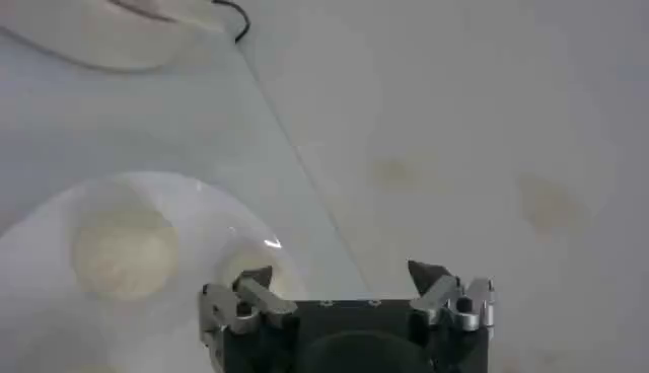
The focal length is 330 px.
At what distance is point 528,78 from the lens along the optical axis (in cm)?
44.6

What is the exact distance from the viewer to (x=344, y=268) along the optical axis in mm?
577

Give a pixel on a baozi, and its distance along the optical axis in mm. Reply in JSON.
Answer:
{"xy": [124, 251], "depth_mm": 281}

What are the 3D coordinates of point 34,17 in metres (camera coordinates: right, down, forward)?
(-0.245, -0.145, 0.275)

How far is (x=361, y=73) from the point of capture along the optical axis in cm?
54.5

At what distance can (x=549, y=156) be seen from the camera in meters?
0.454

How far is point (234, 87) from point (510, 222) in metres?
0.499

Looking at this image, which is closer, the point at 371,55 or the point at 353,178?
the point at 371,55

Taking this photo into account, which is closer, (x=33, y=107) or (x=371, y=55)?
(x=33, y=107)

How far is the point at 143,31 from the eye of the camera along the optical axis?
32.8 cm

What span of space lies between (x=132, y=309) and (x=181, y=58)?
38.1 cm

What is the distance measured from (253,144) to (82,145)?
0.835 feet

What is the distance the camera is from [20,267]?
213 mm

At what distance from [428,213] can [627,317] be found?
29.7cm

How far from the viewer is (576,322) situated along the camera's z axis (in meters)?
0.477

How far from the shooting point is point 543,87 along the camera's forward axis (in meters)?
0.441

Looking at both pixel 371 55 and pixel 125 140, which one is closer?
pixel 125 140

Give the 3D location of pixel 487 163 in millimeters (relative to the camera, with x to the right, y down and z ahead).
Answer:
(238, -41, 489)
